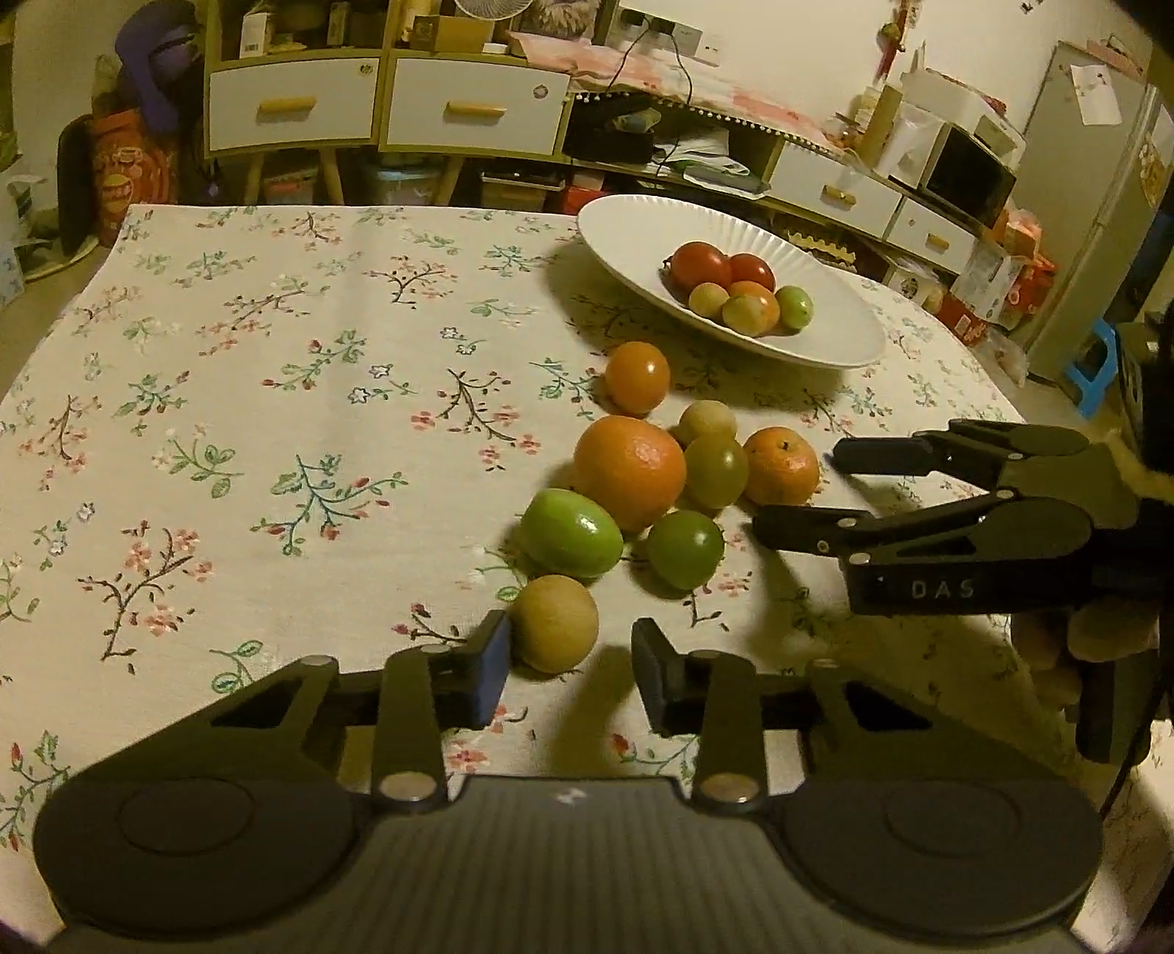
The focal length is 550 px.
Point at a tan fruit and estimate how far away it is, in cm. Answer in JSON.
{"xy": [556, 622], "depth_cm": 15.1}
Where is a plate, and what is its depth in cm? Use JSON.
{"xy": [844, 346], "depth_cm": 29.7}
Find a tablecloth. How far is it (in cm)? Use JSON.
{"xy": [221, 441], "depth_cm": 18.3}
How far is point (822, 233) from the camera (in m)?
1.32
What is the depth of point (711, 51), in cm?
105.1
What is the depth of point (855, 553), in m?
0.15
